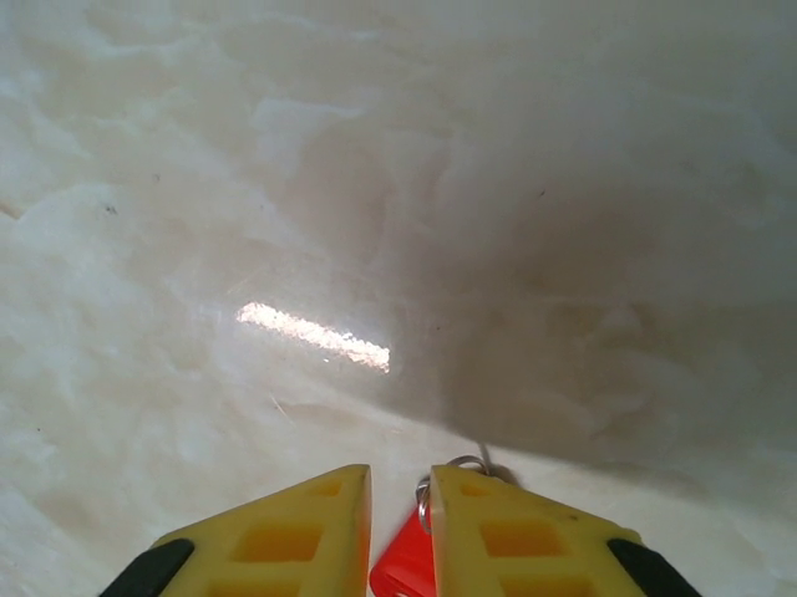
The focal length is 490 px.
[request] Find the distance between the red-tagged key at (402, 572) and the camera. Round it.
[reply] 5in, roughly.
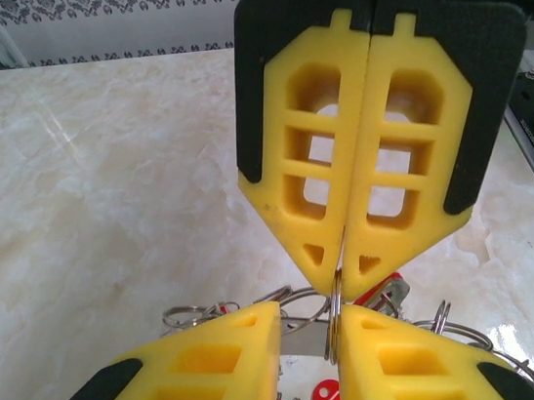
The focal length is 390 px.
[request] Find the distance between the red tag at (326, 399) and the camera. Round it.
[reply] 9in, roughly.
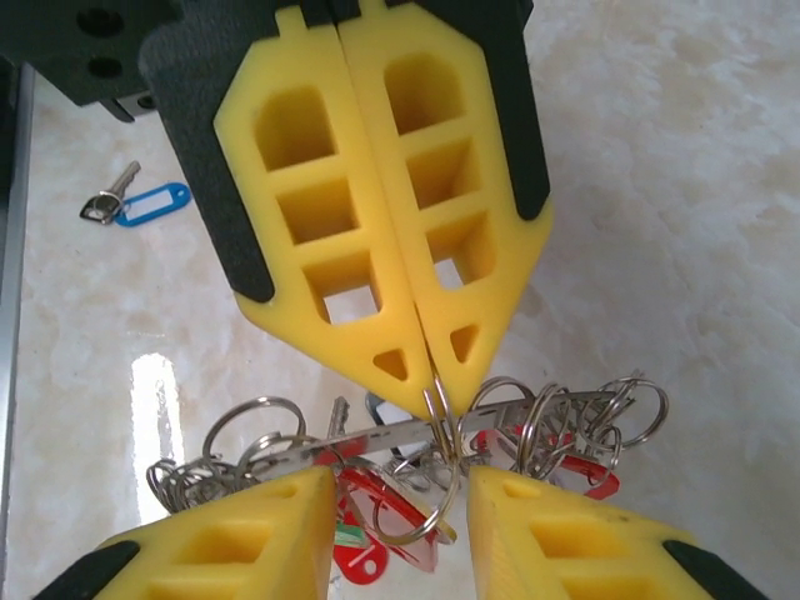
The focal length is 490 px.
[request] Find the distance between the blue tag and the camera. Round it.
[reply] 12in, roughly.
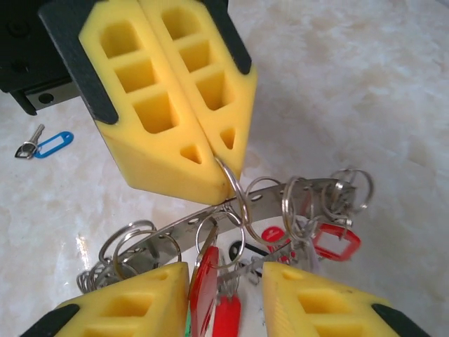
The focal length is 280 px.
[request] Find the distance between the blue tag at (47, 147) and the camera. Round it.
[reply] 13in, roughly.
